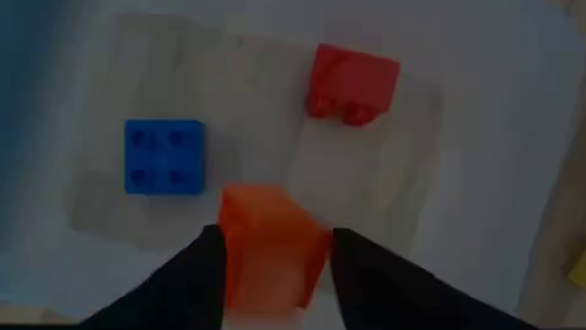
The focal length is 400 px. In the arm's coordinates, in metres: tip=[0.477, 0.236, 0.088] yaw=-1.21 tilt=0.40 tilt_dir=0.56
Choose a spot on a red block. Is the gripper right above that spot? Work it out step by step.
Red block: at (352, 76)
Where the gripper would land: (284, 247)
Gap right in the image ≈ 0.025 m
Gap up in the image ≈ 0.058 m
Image right, in the arm's axes = (cos(yaw), sin(yaw)) = (cos(-1.21), sin(-1.21)) = (0.353, -0.936)
Image up, in the arm's axes = (-sin(yaw), cos(yaw)) = (0.936, 0.353)
Move = gap right × image right + gap up × image up = 0.025 × (0.353, -0.936) + 0.058 × (0.936, 0.353) = (0.063, -0.003) m
New position = tip + move = (0.477, 0.236) + (0.063, -0.003) = (0.540, 0.233) m
Distance to move = √(0.063² + (-0.003)²) = 0.063 m
Lined up (within 0.02 m)? 0.063 ≥ 0.02, so no
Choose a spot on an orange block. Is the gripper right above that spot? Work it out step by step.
Orange block: at (278, 242)
Where the gripper would land: (284, 247)
Gap right in the image ≈ -0.001 m
Gap up in the image ≈ 0.003 m
Image right, in the arm's axes = (cos(yaw), sin(yaw)) = (cos(-1.21), sin(-1.21)) = (0.353, -0.936)
Image up, in the arm's axes = (-sin(yaw), cos(yaw)) = (0.936, 0.353)
Move = gap right × image right + gap up × image up = -0.001 × (0.353, -0.936) + 0.003 × (0.936, 0.353) = (0.002, 0.002) m
New position = tip + move = (0.477, 0.236) + (0.002, 0.002) = (0.479, 0.238) m
Distance to move = √(0.002² + 0.002²) = 0.003 m
Lined up (within 0.02 m)? 0.003 < 0.02, so yes
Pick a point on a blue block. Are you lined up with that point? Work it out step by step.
Blue block: at (165, 142)
Where the gripper would land: (284, 247)
Gap right in the image ≈ -0.048 m
Gap up in the image ≈ 0.036 m
Image right, in the arm's axes = (cos(yaw), sin(yaw)) = (cos(-1.21), sin(-1.21)) = (0.353, -0.936)
Image up, in the arm's axes = (-sin(yaw), cos(yaw)) = (0.936, 0.353)
Move = gap right × image right + gap up × image up = -0.048 × (0.353, -0.936) + 0.036 × (0.936, 0.353) = (0.017, 0.058) m
New position = tip + move = (0.477, 0.236) + (0.017, 0.058) = (0.494, 0.294) m
Distance to move = √(0.017² + 0.058²) = 0.060 m
Lined up (within 0.02 m)? 0.060 ≥ 0.02, so no
